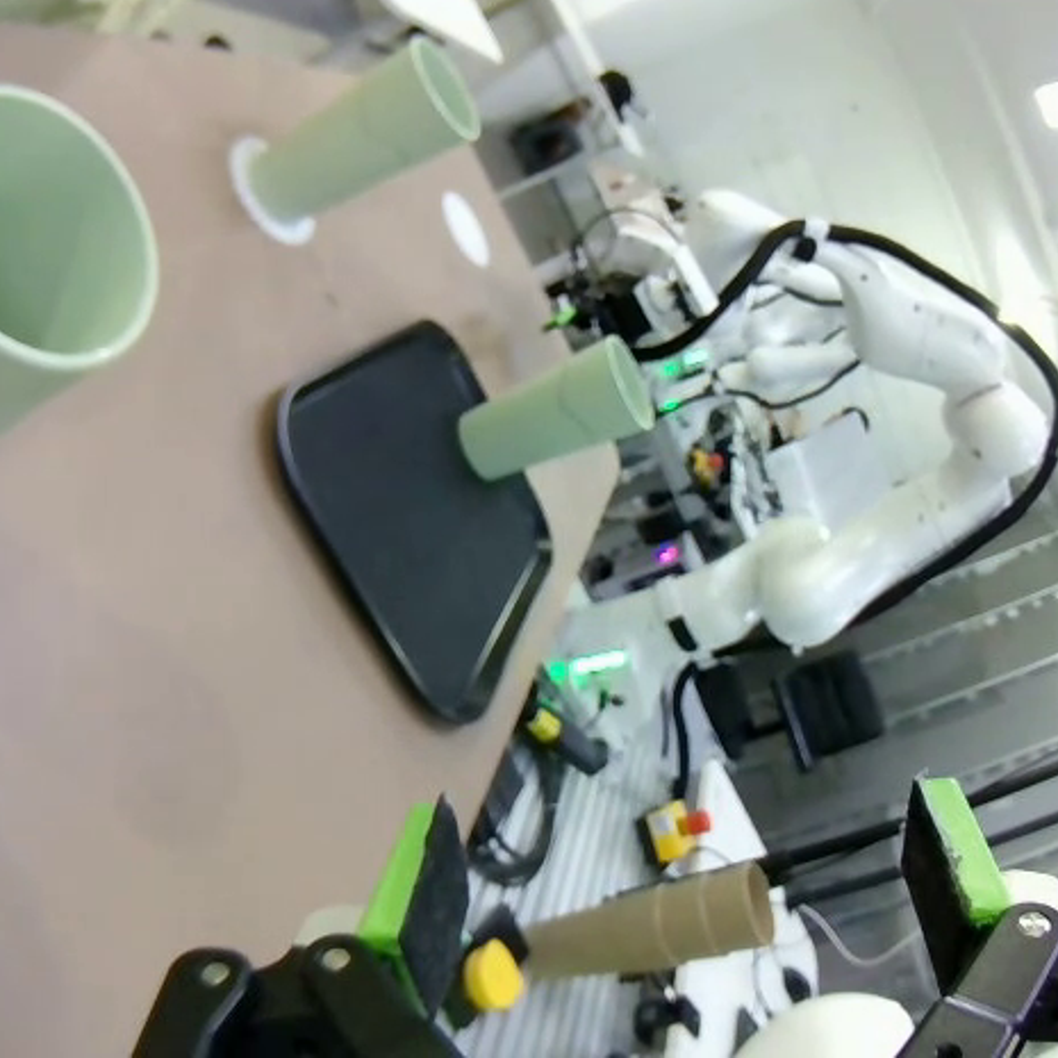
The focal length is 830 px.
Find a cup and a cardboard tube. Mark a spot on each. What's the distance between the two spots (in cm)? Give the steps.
Cup: at (585, 403), depth ≈ 68.7 cm
Cardboard tube: at (706, 915), depth ≈ 72.0 cm
Gap across the image ≈ 48.0 cm
Depth gap = 72.0 − 68.7 = 3.3 cm
Total distance = √(gap across the image² + depth gap²) = √(48.0² + 3.3²) = 48.1 cm
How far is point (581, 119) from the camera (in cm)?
440.5
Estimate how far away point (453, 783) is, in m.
0.538
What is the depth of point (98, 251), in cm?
20.2
